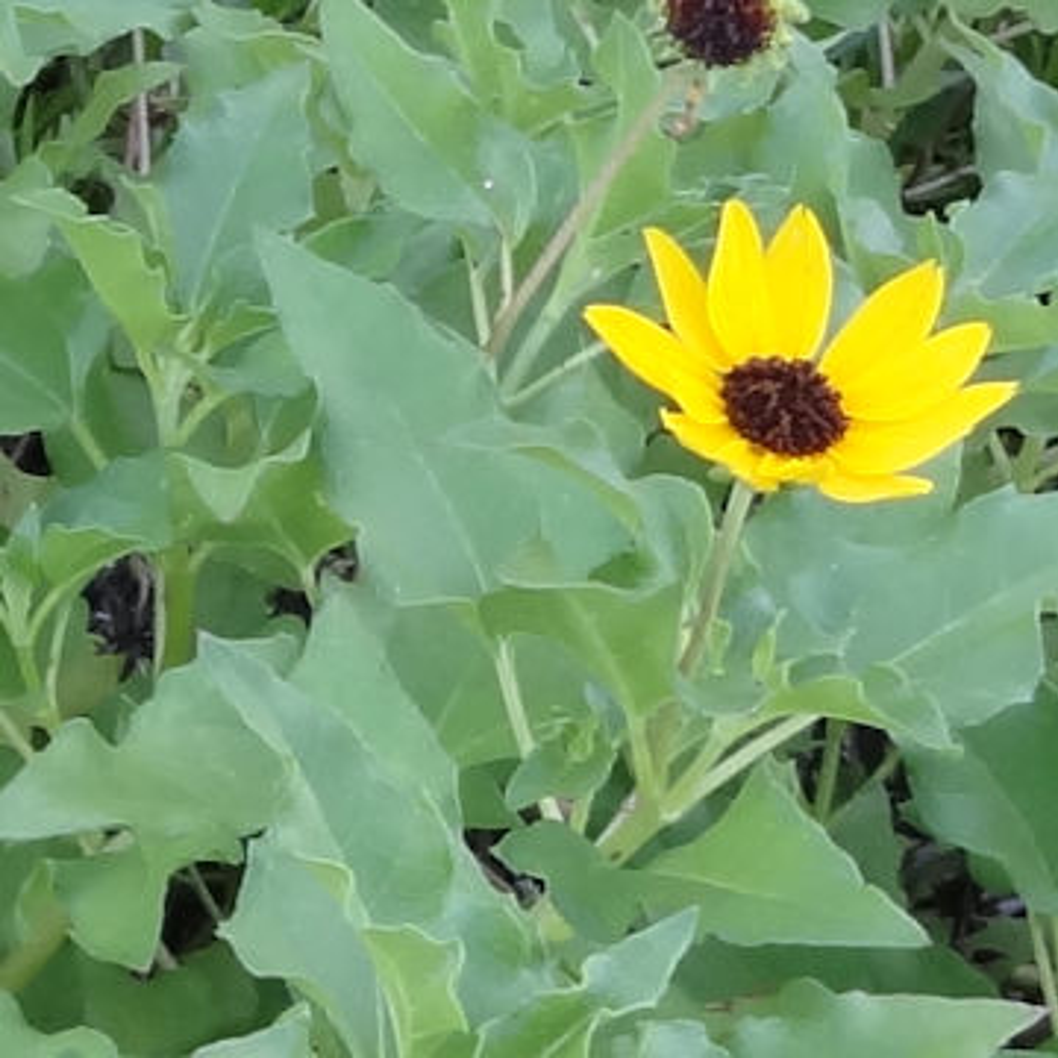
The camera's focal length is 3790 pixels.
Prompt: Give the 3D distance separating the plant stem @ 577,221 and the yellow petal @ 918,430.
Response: 8.6 cm

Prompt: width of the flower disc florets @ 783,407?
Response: 1.9 cm

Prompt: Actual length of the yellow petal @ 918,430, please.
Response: 2.8 cm

